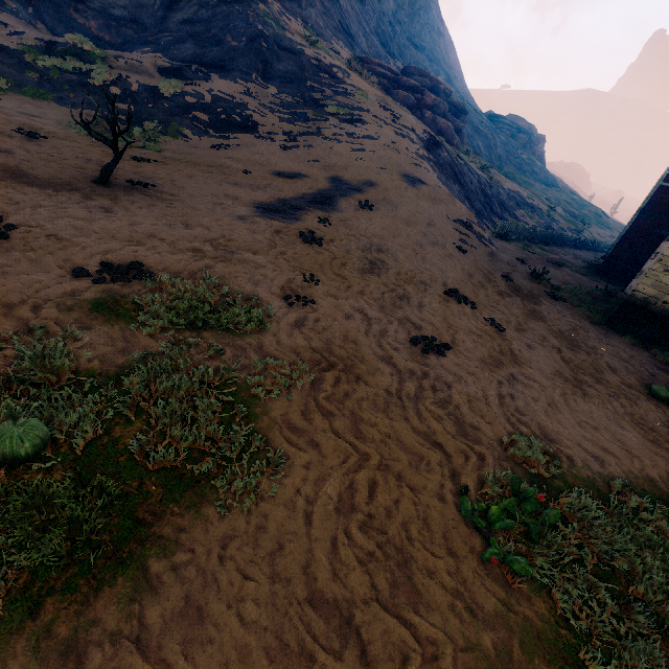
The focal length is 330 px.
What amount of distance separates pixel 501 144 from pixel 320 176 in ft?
172

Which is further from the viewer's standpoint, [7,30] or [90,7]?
[90,7]

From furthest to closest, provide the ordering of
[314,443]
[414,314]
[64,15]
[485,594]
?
[64,15], [414,314], [314,443], [485,594]

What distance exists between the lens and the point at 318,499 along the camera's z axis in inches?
105

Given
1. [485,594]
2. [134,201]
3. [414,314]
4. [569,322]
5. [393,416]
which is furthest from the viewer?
[569,322]

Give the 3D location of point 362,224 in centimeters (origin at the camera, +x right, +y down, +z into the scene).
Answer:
(86, -343, 1040)

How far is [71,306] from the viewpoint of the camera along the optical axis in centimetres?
378

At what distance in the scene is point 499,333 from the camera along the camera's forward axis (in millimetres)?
7086

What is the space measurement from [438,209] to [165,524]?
13929mm

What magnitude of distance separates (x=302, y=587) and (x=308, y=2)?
39.7 metres

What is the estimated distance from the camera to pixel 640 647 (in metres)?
2.36

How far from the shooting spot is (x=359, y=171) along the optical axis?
13.9 m

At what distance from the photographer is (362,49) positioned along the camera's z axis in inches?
1363

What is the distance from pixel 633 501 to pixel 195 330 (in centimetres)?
535

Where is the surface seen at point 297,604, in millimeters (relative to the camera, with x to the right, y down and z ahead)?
(-227, 1652, 2045)

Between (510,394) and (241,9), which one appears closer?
(510,394)

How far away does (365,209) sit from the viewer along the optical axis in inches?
450

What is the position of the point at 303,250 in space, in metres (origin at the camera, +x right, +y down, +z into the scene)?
(-0.71, -1.94, 7.72)

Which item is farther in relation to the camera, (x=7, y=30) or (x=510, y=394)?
(x=7, y=30)

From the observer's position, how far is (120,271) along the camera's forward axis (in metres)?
4.61

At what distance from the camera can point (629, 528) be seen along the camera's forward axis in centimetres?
328

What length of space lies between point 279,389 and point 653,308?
11163 millimetres

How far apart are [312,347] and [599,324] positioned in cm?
1005
